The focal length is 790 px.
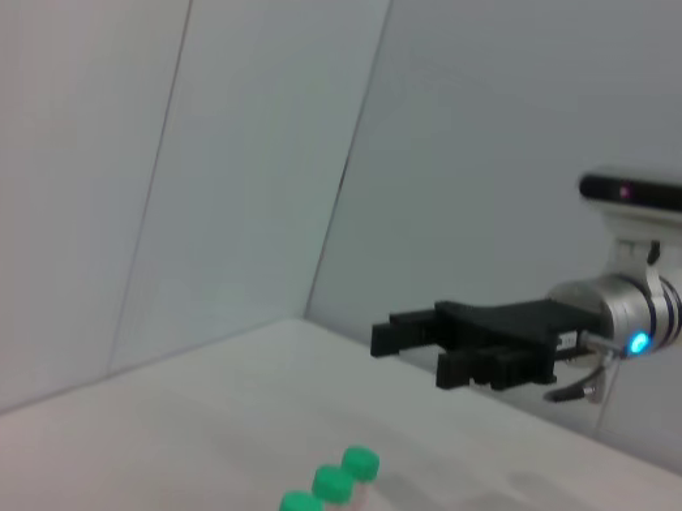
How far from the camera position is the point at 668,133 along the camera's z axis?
2.964ft

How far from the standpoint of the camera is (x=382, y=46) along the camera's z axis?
1.030m

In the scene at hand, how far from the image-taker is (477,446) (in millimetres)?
831

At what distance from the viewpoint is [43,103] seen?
554mm

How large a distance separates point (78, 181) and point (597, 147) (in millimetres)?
597

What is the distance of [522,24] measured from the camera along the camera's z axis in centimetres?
95.8

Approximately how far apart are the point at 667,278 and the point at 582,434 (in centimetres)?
43.0

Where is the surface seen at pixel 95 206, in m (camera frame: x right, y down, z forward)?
(-0.198, -0.040, 0.640)

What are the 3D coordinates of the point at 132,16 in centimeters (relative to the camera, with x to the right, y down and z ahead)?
(-16.0, -18.4, 60.6)

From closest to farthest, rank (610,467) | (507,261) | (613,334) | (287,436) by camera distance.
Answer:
(613,334) < (287,436) < (610,467) < (507,261)

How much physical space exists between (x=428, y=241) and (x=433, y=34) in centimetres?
26.1

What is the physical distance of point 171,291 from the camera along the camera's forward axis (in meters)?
0.780

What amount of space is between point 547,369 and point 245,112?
0.416 m

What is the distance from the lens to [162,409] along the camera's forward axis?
0.703 meters

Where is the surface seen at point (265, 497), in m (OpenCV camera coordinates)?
(-0.058, 0.186, 0.616)

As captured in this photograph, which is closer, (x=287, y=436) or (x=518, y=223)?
(x=287, y=436)

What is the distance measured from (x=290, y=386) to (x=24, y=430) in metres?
0.298

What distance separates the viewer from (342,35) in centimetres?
92.6

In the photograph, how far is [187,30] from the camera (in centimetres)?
67.1

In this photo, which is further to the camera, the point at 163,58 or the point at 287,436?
the point at 287,436

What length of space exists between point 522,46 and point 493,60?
1.45 inches

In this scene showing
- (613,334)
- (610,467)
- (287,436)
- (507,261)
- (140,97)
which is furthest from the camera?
(507,261)

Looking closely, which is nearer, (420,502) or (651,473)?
(420,502)
